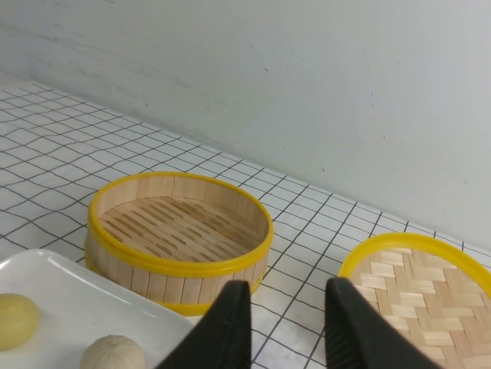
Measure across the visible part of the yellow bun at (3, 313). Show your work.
Physical span ≈ 4.9 cm
Opposite edges: (3, 293), (3, 350)
Span in the image = 350 − 293 = 57 px
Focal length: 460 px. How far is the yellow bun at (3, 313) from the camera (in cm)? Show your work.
Depth = focal length × physical span ÷ span in the image = 460 × 4.9 ÷ 57 = 39.5 cm
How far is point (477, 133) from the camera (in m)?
0.742
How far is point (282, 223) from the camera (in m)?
0.731
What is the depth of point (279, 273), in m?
0.609
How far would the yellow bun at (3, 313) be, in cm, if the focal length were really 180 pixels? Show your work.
Depth = focal length × physical span ÷ span in the image = 180 × 4.9 ÷ 57 = 15.5 cm
